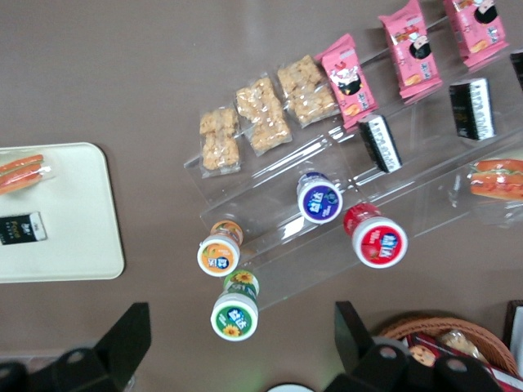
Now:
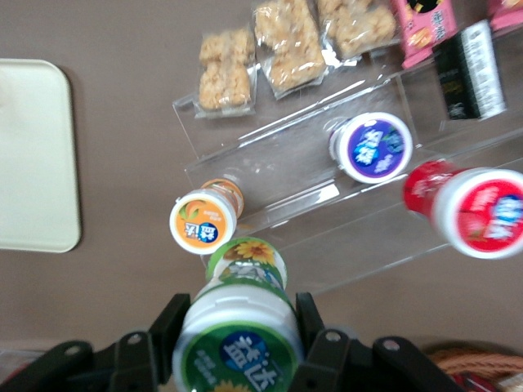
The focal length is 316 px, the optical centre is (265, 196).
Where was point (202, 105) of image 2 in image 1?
[206, 168]
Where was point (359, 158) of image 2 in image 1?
[311, 209]
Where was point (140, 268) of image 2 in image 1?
[172, 283]
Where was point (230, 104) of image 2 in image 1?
[225, 166]
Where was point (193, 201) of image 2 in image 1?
[210, 244]
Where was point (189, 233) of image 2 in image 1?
[211, 264]
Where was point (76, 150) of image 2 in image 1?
[114, 203]
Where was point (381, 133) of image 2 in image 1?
[322, 194]
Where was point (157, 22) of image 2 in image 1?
[165, 105]
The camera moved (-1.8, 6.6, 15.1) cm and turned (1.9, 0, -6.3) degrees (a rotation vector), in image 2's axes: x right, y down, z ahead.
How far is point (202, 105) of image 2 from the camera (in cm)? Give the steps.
Same point in image 1: (206, 168)
Lens distortion: small
Corrected for the turn = (206, 168) rotated by (-1.9, 0, 6.3) degrees = (209, 172)
Disparity in y = 172 - 105 = 67 px
Pixels from centre = 172 - 196 = -24 px
Depth = (focal length * move down - pixels from centre * move ahead) / disparity = (316 * 6.6 - (-24) * 15.1) / 67 = (2085.6 - (-362.4)) / 67 = 2448 / 67 = 36.5 cm
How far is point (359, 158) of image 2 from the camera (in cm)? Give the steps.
Same point in image 1: (311, 209)
Lens distortion: small
Corrected for the turn = (311, 209) rotated by (-1.9, 0, 6.3) degrees = (309, 224)
Disparity in y = 224 - 158 = 66 px
Pixels from centre = 224 - 196 = 28 px
Depth = (focal length * move down - pixels from centre * move ahead) / disparity = (316 * 6.6 - 28 * 15.1) / 66 = (2085.6 - 422.8) / 66 = 1662.8 / 66 = 25.2 cm
